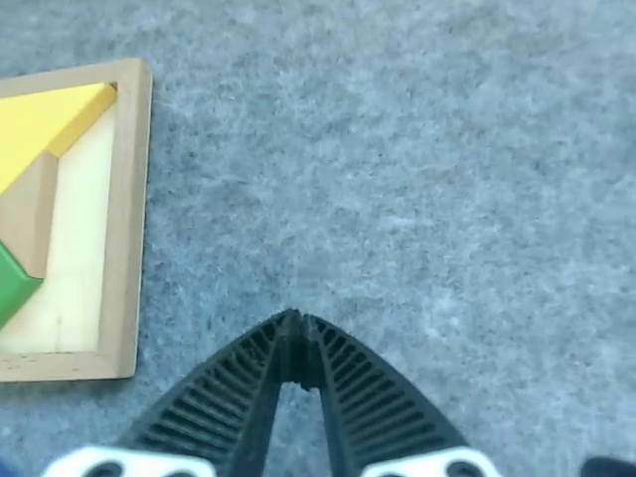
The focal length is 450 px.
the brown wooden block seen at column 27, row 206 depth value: 165 mm
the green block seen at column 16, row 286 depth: 158 mm
